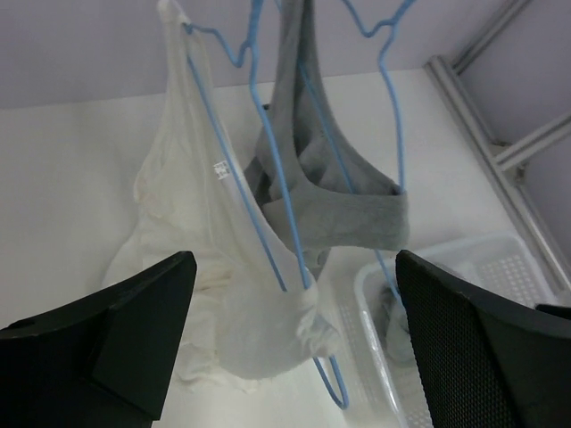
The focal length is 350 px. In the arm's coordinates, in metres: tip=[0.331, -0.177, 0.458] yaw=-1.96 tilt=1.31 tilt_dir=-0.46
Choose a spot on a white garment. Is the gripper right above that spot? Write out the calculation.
White garment: pixel (252, 329)
Spot straight below the gripper: (237, 323)
Gap right in the image ≈ 0.009 m
Gap up in the image ≈ -0.011 m
Image right, in the arm's axes = (cos(yaw), sin(yaw)) = (cos(-1.96), sin(-1.96)) = (-0.379, -0.925)
Image up, in the arm's axes = (-sin(yaw), cos(yaw)) = (0.925, -0.379)
Move = gap right · image right + gap up · image up = 0.009 · (-0.379, -0.925) + (-0.011) · (0.925, -0.379) = (-0.014, -0.004) m
Target = tip + move = (0.331, -0.177) + (-0.014, -0.004) = (0.317, -0.181) m
Length of the move = √((-0.014)² + (-0.004)²) = 0.015 m
Lined up (within 0.02 m)? 0.015 < 0.02, so yes
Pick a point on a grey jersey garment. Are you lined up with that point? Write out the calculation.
Grey jersey garment: pixel (334, 218)
Spot straight below the gripper: (237, 323)
Gap right in the image ≈ 0.090 m
Gap up in the image ≈ 0.106 m
Image right, in the arm's axes = (cos(yaw), sin(yaw)) = (cos(-1.96), sin(-1.96)) = (-0.379, -0.925)
Image up, in the arm's axes = (-sin(yaw), cos(yaw)) = (0.925, -0.379)
Move = gap right · image right + gap up · image up = 0.090 · (-0.379, -0.925) + 0.106 · (0.925, -0.379) = (0.064, -0.123) m
Target = tip + move = (0.331, -0.177) + (0.064, -0.123) = (0.395, -0.300) m
Length of the move = √(0.064² + (-0.123)²) = 0.139 m
Lined up (within 0.02 m)? 0.139 ≥ 0.02, so no
